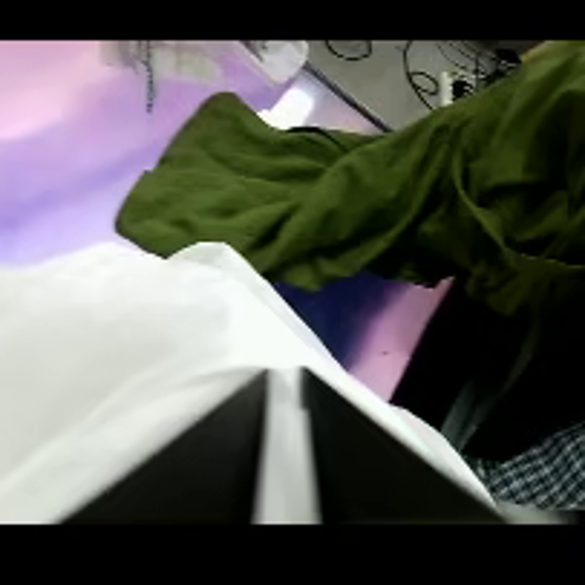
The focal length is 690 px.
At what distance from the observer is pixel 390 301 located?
0.625m

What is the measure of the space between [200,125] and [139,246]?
0.162 meters

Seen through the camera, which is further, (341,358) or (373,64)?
(373,64)

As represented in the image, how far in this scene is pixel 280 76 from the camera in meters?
0.733

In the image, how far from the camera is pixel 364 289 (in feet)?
2.031

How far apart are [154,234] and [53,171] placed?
3.95 inches

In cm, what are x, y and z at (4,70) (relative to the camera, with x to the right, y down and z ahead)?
(-24.4, -18.9, 58.0)

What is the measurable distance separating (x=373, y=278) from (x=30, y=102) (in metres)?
0.332

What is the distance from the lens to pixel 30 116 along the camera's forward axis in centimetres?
56.5

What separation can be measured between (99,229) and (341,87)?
0.359 m

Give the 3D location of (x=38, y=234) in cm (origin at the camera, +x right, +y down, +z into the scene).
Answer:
(-18.8, -4.3, 50.8)

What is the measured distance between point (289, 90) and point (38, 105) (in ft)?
0.873

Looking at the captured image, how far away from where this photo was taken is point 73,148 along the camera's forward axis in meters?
0.566

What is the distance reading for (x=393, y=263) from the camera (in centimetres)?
61.4

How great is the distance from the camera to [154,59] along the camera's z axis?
2.189 ft

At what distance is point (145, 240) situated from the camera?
0.526 m

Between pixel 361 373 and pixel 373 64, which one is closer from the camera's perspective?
pixel 361 373

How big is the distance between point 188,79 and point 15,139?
19.5cm

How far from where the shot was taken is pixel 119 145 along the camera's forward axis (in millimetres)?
589

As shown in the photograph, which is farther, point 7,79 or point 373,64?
point 373,64

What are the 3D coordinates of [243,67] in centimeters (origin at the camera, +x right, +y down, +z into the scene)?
(-5.1, -23.4, 71.8)
